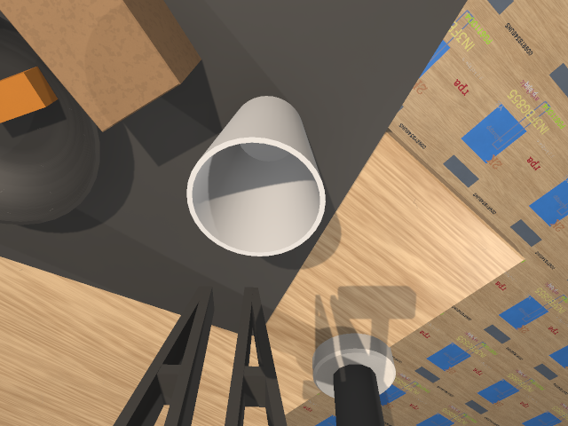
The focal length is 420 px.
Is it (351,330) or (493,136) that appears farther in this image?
(493,136)

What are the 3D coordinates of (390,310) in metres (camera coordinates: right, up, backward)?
(0.109, -0.100, -0.428)

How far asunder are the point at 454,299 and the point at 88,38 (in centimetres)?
38.2

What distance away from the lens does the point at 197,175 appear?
0.755ft

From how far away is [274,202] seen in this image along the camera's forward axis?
28.9 centimetres

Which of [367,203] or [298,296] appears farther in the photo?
[298,296]

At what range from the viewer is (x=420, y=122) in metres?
1.110

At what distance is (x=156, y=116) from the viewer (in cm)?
31.9

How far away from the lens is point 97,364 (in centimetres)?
49.0

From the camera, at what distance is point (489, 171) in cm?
118.3

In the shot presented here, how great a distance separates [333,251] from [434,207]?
0.321 feet

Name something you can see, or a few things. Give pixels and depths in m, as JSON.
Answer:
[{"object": "box", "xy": [106, 51], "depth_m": 0.233}, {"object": "cup", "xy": [258, 182], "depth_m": 0.309}, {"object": "block", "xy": [24, 94], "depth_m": 0.290}]

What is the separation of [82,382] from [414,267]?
16.48 inches

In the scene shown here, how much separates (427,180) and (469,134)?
888 mm

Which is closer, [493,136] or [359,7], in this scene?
[359,7]

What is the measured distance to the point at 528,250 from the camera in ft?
4.360

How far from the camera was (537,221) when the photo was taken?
4.161 ft

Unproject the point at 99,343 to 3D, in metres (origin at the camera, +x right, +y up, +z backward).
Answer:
(-0.208, -0.148, -0.470)
